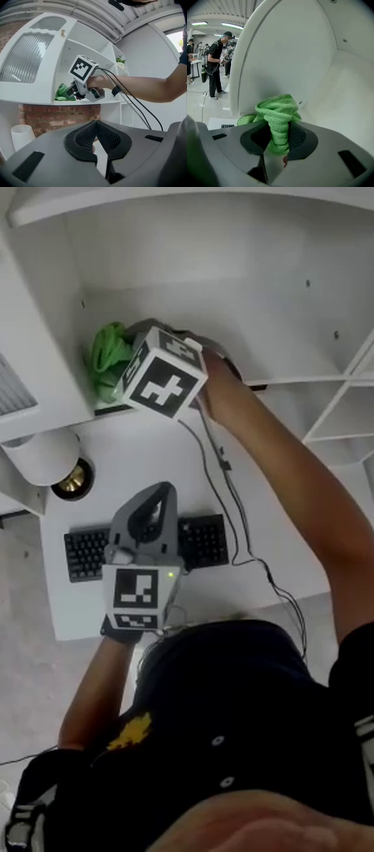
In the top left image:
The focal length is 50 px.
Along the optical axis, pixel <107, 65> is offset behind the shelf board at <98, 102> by 18.6cm.
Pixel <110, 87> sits 19.5cm from the camera.
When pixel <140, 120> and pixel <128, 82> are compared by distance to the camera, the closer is pixel <128, 82>.
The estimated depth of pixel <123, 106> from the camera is 62.7cm.
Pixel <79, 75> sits 15.9cm from the camera.
